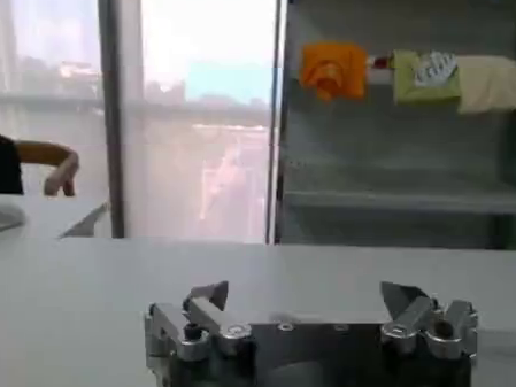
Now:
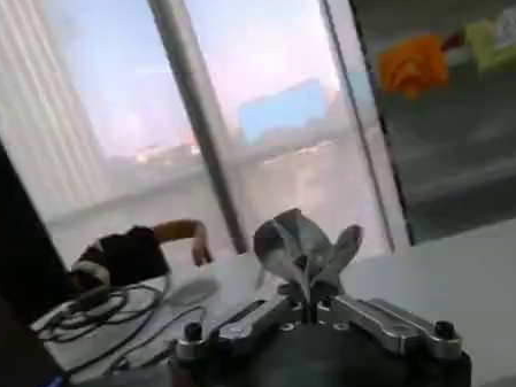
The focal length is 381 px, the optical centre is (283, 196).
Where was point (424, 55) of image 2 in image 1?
[348, 64]
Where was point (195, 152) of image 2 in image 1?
[97, 78]
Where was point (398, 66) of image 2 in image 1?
[319, 63]
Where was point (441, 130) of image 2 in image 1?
[348, 146]
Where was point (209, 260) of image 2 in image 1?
[69, 193]
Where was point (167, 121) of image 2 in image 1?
[74, 31]
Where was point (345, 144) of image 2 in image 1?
[257, 127]
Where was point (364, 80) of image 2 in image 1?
[281, 64]
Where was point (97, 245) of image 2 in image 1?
out of view
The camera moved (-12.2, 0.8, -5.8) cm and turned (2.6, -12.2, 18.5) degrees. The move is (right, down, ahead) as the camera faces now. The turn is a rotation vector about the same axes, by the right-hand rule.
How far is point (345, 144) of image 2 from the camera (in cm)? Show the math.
In image 1: (257, 127)
Lens distortion: small
With the camera's turn undone = (257, 127) rotated by (-2.6, 12.2, -18.5) degrees = (319, 143)
Parallax in x = 319 − 345 = -26 px
Pixels from centre = 319 − 283 = 36 px
Depth = (focal length × move right − pixels from centre × move ahead) / parallax = (381 × (-12.2) − 36 × (-5.8)) / (-26) = (-4648.2 − (-208.8)) / (-26) = -4439.4 / (-26) = 170.7 cm
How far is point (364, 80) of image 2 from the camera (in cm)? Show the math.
In image 1: (281, 64)
Lens distortion: small
With the camera's turn undone = (281, 64) rotated by (-2.6, 12.2, -18.5) degrees = (322, 76)
Parallax in x = 322 − 364 = -42 px
Pixels from centre = 322 − 283 = 39 px
Depth = (focal length × move right − pixels from centre × move ahead) / parallax = (381 × (-12.2) − 39 × (-5.8)) / (-42) = (-4648.2 − (-226.2)) / (-42) = -4422 / (-42) = 105.3 cm
